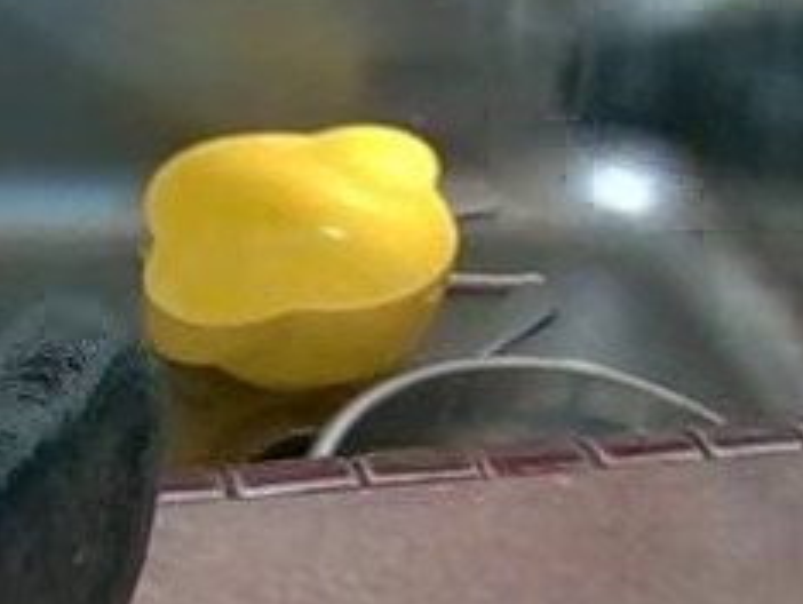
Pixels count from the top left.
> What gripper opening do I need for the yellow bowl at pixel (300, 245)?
10.7 centimetres.
